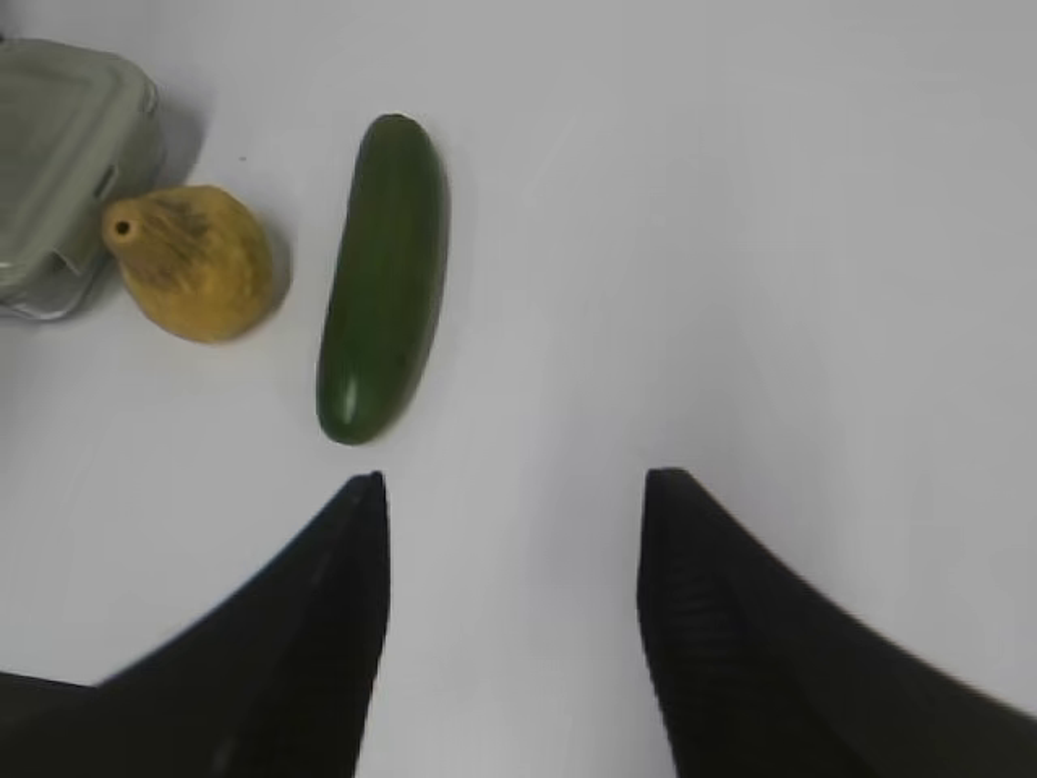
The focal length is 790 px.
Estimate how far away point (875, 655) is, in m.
0.073
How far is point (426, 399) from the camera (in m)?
0.386
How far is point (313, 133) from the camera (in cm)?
45.9
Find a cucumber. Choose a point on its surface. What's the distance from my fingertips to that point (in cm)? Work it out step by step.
Where the fingertips would meet: pixel (514, 526), depth ≈ 12.1 cm
Cucumber: pixel (383, 307), depth ≈ 36.9 cm
Ahead = object depth - fingertip depth = 36.9 - 12.1 = 24.8 cm
Right of the fingertips ≈ -6.3 cm
Down from the fingertips ≈ -5.0 cm
Total distance = √(ahead² + right² + down²) = √(24.8² + (-6.3)² + (-5.0)²) = 26.1 cm
